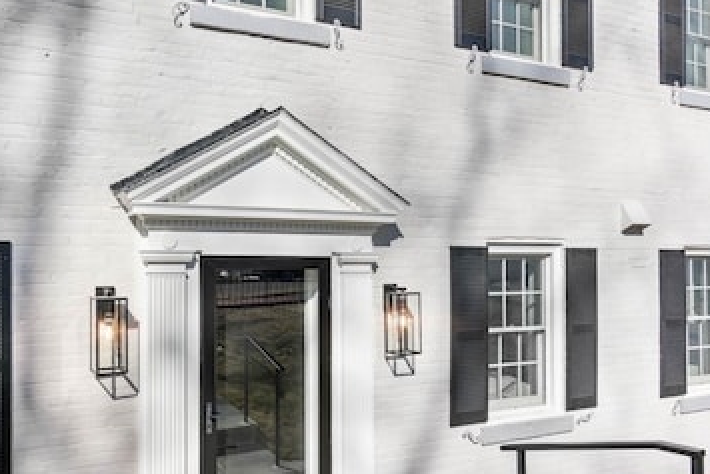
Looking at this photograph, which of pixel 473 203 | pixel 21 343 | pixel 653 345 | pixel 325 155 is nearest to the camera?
pixel 21 343

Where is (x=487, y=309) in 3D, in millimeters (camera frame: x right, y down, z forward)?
(1208, 694, 6126)

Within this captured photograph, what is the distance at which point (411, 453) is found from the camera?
5.59 metres

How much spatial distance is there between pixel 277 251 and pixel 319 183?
651 mm

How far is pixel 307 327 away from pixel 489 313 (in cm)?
203

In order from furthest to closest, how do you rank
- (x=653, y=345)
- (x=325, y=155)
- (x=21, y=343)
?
(x=653, y=345) > (x=325, y=155) > (x=21, y=343)

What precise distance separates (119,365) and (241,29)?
2.76m

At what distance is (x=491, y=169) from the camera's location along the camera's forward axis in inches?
248

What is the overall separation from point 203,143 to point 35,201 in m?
1.30

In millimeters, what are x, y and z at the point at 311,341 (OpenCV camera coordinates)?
(-374, 855, 5070)

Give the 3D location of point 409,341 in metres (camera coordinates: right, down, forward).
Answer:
(0.45, 0.92, 5.57)

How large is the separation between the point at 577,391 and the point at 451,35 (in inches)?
147

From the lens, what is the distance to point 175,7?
4.70m

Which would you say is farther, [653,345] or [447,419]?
[653,345]

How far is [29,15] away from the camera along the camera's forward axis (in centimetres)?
415

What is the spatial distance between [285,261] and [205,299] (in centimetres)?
73

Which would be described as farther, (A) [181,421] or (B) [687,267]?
(B) [687,267]

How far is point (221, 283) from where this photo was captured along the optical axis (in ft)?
15.3

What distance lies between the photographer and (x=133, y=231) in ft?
14.4

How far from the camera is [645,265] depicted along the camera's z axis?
742cm

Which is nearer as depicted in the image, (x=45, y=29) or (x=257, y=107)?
(x=45, y=29)

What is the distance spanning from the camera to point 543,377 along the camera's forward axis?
668 centimetres

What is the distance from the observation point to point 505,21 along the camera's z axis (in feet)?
22.2
